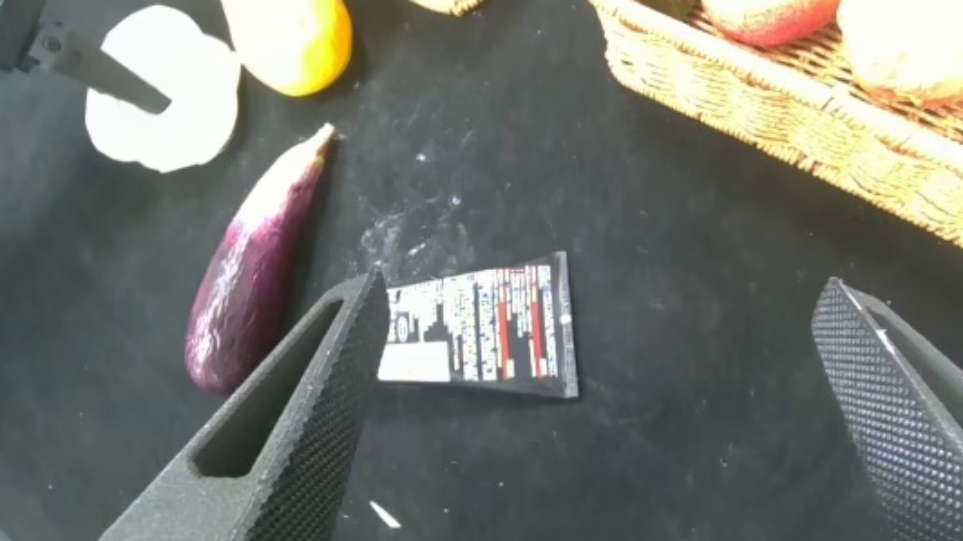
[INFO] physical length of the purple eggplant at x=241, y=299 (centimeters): 14.4
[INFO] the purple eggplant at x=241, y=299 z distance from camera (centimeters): 33.0
